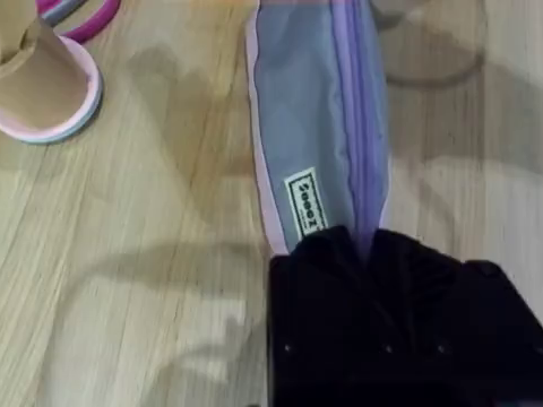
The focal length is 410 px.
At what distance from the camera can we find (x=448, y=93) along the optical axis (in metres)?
0.306

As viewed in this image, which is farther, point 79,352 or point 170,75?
point 170,75

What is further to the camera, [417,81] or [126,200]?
[417,81]

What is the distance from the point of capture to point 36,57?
229mm

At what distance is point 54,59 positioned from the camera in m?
0.244

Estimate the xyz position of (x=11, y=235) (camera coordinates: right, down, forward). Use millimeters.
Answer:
(-174, 22, 270)

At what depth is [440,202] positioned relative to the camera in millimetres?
286

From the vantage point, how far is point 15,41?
218mm

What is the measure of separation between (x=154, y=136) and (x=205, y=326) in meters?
0.136

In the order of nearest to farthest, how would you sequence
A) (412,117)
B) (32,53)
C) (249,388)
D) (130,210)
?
(32,53) → (249,388) → (130,210) → (412,117)

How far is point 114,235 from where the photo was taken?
0.892 ft

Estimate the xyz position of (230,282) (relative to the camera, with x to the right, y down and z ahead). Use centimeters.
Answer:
(-2.7, 5.1, 26.7)

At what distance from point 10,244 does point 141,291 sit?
0.094 meters

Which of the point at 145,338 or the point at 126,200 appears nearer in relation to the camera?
the point at 145,338

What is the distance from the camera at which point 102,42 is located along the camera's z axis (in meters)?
0.307

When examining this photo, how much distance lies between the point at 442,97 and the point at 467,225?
0.095m

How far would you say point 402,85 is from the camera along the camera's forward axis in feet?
1.006

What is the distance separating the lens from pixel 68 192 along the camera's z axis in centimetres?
27.8

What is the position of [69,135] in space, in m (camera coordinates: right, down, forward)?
(-0.143, -0.048, 0.288)

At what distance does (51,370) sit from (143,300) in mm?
69

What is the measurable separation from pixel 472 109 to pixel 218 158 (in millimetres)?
186

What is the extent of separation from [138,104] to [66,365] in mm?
181

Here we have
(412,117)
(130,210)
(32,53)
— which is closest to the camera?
(32,53)
